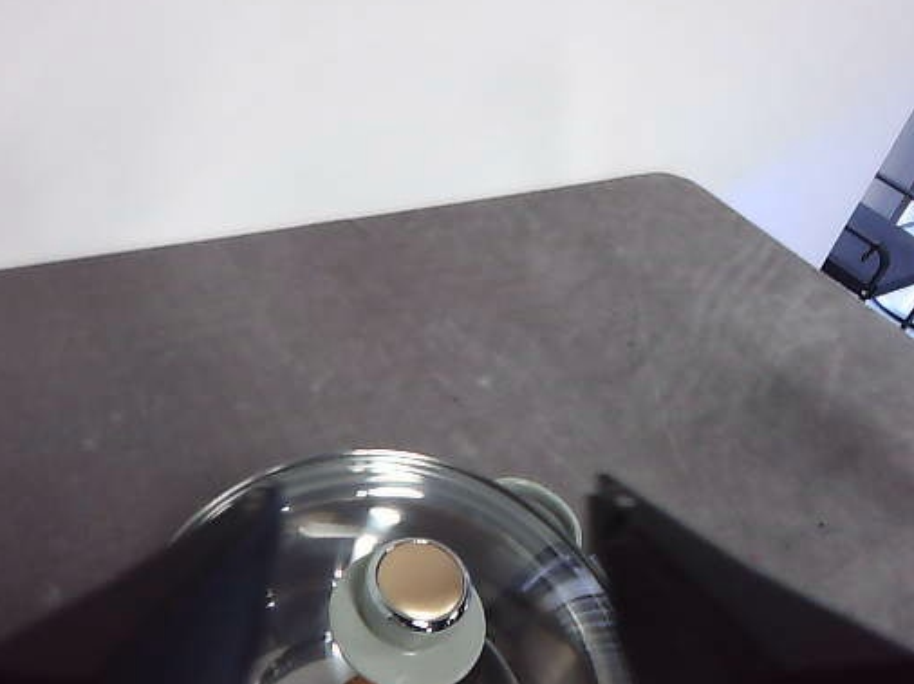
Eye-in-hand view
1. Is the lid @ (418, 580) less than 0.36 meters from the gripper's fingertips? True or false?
true
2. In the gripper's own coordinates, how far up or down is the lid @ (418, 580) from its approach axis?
0.149 meters down
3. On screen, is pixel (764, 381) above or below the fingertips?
above
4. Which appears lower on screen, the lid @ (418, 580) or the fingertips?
the lid @ (418, 580)
